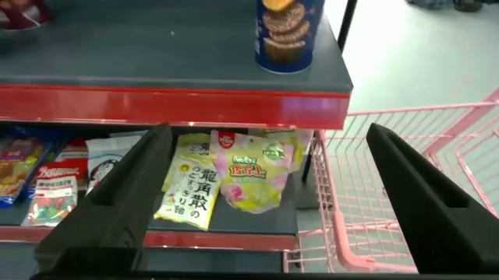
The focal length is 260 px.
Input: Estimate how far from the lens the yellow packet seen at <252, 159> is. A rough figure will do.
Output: approximately 51 centimetres
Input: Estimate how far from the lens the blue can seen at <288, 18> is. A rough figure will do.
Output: approximately 22 centimetres
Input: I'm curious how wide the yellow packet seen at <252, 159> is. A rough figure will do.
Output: approximately 15 centimetres
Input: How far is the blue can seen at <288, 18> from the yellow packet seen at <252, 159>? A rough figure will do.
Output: approximately 32 centimetres
